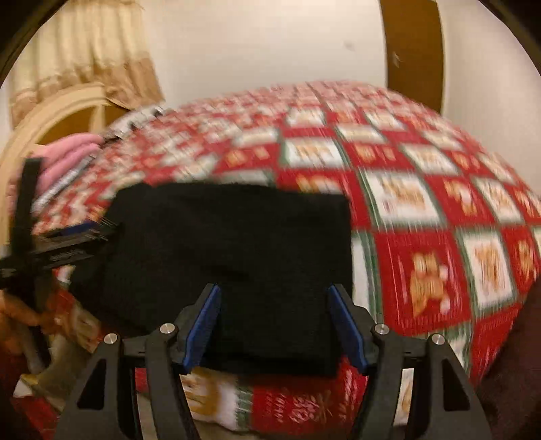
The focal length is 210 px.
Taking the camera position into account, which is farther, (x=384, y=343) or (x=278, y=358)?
(x=278, y=358)

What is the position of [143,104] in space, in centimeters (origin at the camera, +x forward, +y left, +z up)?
(128.1, 111.3, 111.1)

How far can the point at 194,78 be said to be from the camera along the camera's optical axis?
1.739 meters

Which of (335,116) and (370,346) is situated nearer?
(370,346)

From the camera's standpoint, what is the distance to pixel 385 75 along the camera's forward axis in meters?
1.610

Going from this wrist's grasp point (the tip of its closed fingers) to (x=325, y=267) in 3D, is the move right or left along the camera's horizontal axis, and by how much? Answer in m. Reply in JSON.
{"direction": "right", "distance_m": 0.036}

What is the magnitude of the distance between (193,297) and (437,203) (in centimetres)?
25.8

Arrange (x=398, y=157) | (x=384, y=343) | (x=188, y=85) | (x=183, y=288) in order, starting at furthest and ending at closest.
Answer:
1. (x=188, y=85)
2. (x=398, y=157)
3. (x=183, y=288)
4. (x=384, y=343)

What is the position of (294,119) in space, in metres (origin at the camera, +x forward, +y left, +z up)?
(0.416, -0.049, 0.254)

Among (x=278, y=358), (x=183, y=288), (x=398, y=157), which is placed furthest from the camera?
(x=398, y=157)

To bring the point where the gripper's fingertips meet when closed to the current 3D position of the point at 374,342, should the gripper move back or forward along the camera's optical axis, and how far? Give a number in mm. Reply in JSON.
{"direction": "back", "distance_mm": 63}

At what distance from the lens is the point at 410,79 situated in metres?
1.525

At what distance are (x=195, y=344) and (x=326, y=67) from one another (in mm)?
2507

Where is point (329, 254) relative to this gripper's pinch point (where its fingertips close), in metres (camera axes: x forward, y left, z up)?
(0.020, -0.040, 0.021)

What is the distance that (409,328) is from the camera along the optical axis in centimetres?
12.1

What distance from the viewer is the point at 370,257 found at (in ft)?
0.525

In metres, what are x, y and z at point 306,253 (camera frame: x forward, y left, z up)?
(0.150, -0.025, -0.015)

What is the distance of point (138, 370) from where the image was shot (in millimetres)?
131

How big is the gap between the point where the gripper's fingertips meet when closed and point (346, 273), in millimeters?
53

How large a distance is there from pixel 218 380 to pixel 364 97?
2.805 feet

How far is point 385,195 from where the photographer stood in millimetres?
196

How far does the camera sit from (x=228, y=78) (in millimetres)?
1782

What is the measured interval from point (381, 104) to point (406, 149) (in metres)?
0.392

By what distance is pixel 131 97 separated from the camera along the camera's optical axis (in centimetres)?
114.1

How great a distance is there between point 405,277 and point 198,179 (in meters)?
0.275

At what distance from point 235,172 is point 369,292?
21.2 cm

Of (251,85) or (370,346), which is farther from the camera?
(251,85)
